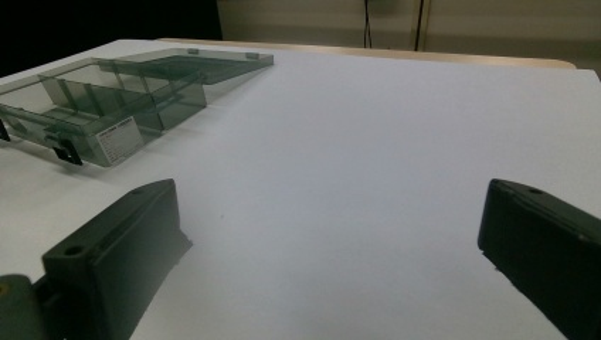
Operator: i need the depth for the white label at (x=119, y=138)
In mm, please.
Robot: approximately 253 millimeters
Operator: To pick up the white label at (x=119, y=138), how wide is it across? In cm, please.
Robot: approximately 3 centimeters
